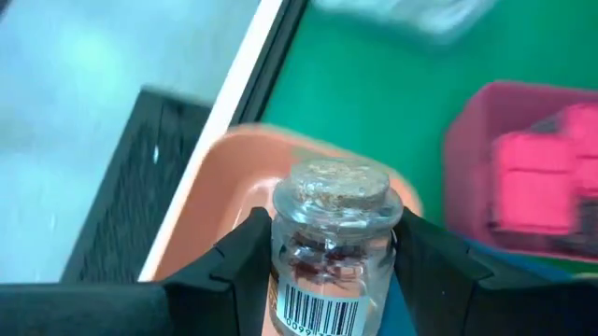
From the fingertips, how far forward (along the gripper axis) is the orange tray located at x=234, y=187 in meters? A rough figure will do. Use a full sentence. The orange tray located at x=234, y=187 lies ahead of the gripper tips, along the gripper axis, by 0.15 m.
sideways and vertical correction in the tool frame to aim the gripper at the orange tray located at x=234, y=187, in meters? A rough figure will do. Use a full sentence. To line the gripper up with the orange tray located at x=234, y=187 in its own frame, it should move 0.07 m to the left and 0.05 m down.
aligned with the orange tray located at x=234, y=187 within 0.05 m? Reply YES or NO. NO
